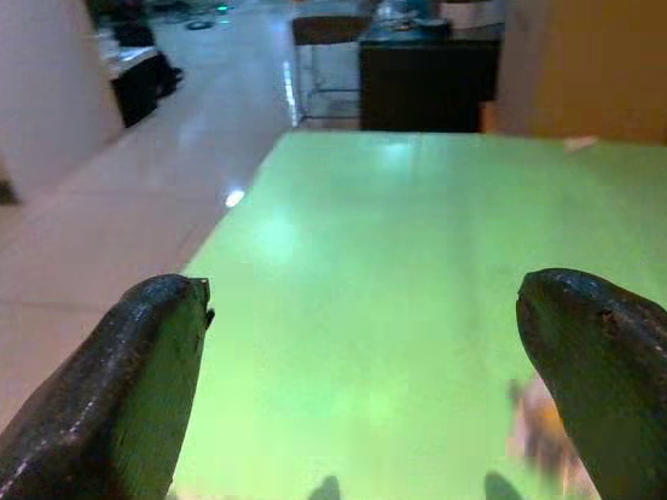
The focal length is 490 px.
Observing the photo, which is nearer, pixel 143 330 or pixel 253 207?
pixel 143 330

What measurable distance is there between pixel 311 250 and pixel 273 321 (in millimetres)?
74

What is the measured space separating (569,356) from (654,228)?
328mm

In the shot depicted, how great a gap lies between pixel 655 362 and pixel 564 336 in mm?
20

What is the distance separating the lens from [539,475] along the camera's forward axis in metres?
0.208

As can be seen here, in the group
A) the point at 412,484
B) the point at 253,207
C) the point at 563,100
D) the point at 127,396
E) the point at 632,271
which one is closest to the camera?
the point at 127,396

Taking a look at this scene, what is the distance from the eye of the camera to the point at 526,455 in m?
0.215

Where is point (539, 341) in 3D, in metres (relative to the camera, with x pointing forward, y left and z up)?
(0.096, -0.040, -0.018)

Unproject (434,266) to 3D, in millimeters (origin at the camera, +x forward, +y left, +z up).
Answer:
(322, -67, -11)

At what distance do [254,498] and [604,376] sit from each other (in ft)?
0.573

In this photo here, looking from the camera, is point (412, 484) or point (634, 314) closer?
point (634, 314)

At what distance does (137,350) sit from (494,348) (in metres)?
0.229

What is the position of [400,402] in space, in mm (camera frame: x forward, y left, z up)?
(238, -33, -74)

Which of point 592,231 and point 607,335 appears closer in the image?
point 607,335

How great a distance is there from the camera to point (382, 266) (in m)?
0.325

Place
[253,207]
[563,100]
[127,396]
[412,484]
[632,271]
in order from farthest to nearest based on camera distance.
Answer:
[563,100] > [253,207] > [632,271] > [412,484] > [127,396]

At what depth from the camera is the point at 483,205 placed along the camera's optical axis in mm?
383

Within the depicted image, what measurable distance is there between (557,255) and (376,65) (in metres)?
0.636

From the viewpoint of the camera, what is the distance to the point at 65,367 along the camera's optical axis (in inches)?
2.61

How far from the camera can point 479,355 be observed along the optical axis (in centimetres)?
26.0

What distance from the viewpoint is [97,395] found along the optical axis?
0.062m

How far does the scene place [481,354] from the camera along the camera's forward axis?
26.1 centimetres

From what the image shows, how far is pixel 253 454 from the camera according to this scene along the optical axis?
222 millimetres
